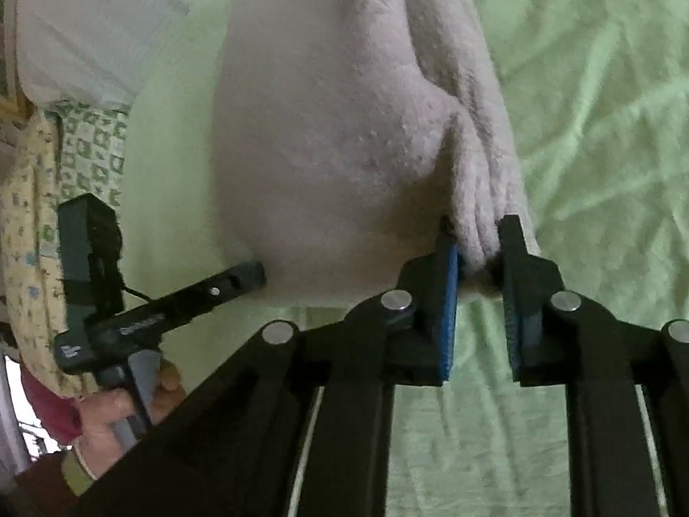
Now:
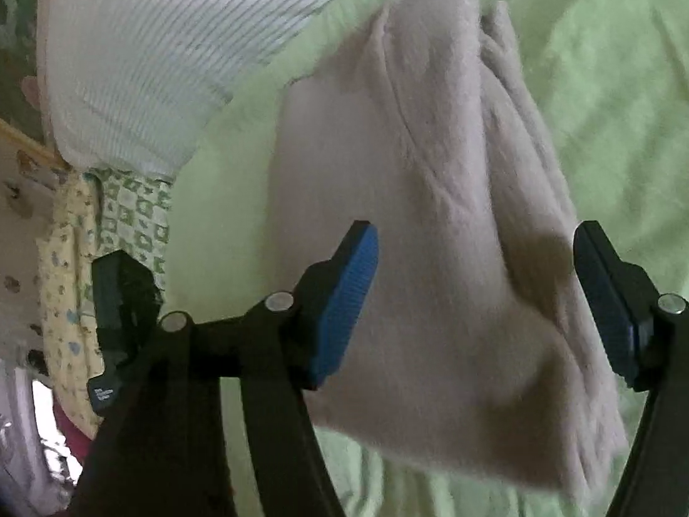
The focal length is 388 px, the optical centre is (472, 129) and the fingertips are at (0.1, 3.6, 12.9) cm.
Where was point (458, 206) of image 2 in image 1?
[376, 0]
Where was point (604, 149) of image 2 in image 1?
out of view
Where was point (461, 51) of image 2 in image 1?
out of view
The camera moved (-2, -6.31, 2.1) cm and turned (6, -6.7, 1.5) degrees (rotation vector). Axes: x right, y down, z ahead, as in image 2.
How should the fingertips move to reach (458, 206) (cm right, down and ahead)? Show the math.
Match in image 1: (376, 0)
Lens distortion: small
Corrected for the turn = (376, 0) rotated by (-6, 6.7, -1.5) degrees = (422, 48)
Disparity in y = 48 - 206 = -158 px
Pixels from centre = 48 - 129 = -81 px
Depth = (focal length * move down - pixels from centre * move ahead) / disparity = (388 * (-6.31) - (-81) * 2.1) / (-158) = (-2448.28 - (-170.1)) / (-158) = -2278.18 / (-158) = 14.4 cm
Right of the camera = (x - centre x) * depth / focal length = (458 - 472) * 14.4 / 388 = -0.5 cm
Down from the camera = (y - centre y) * depth / focal length = (206 - 129) * 14.4 / 388 = 2.9 cm
Offset = (right, down, depth) - fingertips = (-0.5, 2.9, 14.4) - (0.1, 3.6, 12.9) = (-0.6, -0.7, 1.5) cm
Between the fingers? no
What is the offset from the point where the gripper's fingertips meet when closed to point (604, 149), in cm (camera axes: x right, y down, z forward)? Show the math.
Match in image 1: out of view, so can't triangulate
Depth ≈ 16.6 cm
Right of the camera ≈ 5.9 cm
Down from the camera ≈ 0.9 cm
Offset = (right, down, depth) - fingertips = (5.9, 0.9, 16.6) - (0.1, 3.6, 12.9) = (5.8, -2.7, 3.7) cm
Between the fingers? no
